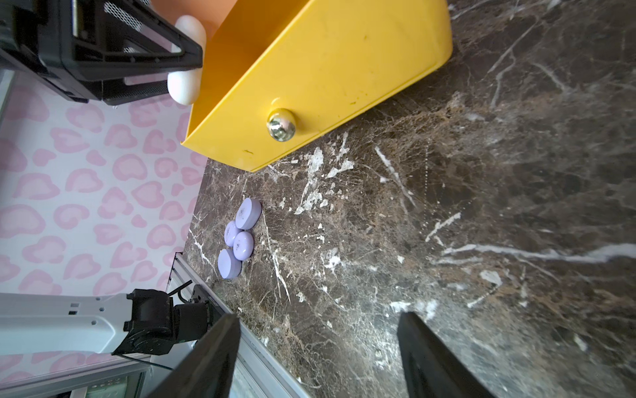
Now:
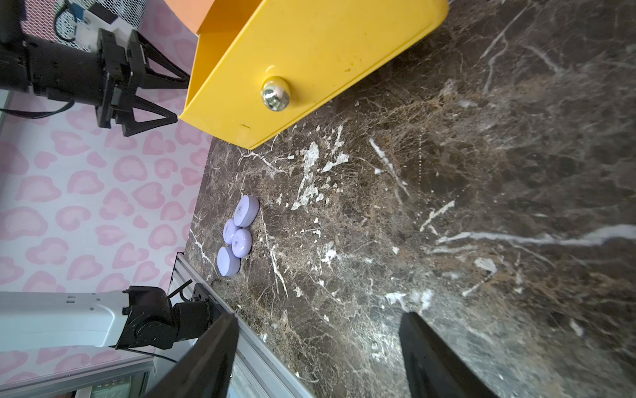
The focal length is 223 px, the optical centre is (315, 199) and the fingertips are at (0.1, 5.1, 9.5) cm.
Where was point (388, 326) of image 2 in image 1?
[392, 335]
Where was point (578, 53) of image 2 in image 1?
[585, 73]
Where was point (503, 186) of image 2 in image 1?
[509, 201]
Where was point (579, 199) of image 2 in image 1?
[585, 216]
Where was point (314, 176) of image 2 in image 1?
[318, 181]
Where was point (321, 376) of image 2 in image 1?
[324, 382]
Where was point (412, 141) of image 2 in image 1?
[418, 151]
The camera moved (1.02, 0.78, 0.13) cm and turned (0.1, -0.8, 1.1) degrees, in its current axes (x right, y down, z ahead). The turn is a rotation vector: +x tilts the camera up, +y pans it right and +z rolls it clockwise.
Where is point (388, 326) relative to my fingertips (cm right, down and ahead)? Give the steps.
Same point in image 1: (392, 335)
Lens distortion: small
With the camera's turn undone = (392, 335) rotated by (-0.1, 0.8, -1.1) degrees = (398, 335)
Disparity in x = 398 - 388 = 10 px
Pixels from centre = 398 - 315 = 83 px
Depth = (focal length × move right - pixels from centre × move ahead) / disparity = (223 × 1.02 - 83 × 0.13) / 10 = (227.46 - 10.79) / 10 = 216.67 / 10 = 21.7 cm
Right of the camera ≈ 7.1 cm
Down from the camera ≈ 11.6 cm
From the fingertips = (right, down, depth) - fingertips = (7.1, 11.6, 21.7) - (0.1, 5.1, 9.5) = (7.0, 6.5, 12.2) cm
Between the fingers? no
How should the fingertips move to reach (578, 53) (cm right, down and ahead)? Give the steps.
Same point in image 1: (585, 73)
Lens distortion: small, but non-square pixels can throw off triangulation
Estimated depth ≈ 16.0 cm
Right of the camera ≈ 19.0 cm
Down from the camera ≈ -9.8 cm
From the fingertips = (right, down, depth) - fingertips = (19.0, -9.8, 16.0) - (0.1, 5.1, 9.5) = (18.9, -14.9, 6.5) cm
Between the fingers? no
